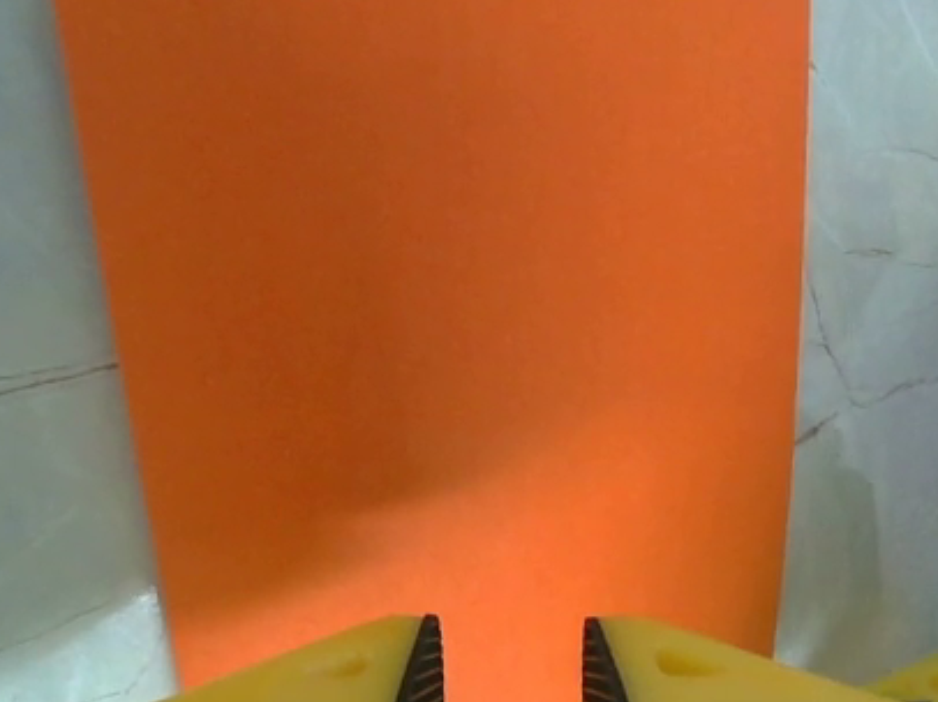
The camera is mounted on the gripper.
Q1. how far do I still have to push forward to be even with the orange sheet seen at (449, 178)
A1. 0.033 meters

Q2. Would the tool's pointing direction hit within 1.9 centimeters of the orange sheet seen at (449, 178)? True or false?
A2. false

